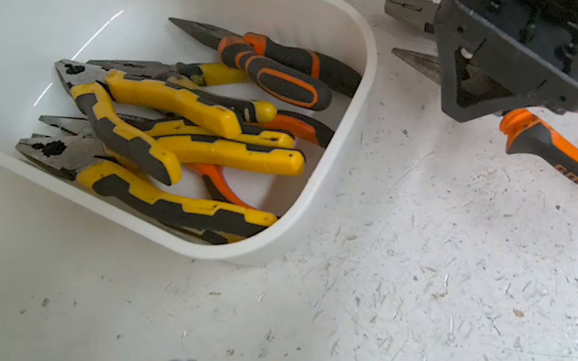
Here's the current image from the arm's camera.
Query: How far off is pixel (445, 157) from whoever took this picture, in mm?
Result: about 299 millimetres
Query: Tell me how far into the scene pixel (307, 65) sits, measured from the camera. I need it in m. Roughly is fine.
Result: about 0.32 metres
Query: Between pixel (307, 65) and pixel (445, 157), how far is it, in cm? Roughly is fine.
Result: about 11 centimetres
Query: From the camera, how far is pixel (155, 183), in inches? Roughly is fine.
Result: about 12 inches
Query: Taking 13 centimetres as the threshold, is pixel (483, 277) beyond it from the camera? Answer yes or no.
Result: yes
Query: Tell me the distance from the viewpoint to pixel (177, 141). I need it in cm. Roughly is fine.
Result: about 30 centimetres
